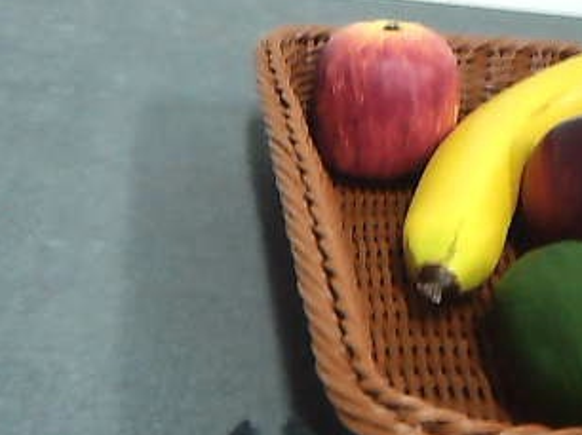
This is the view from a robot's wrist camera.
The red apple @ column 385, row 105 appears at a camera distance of 15 inches.
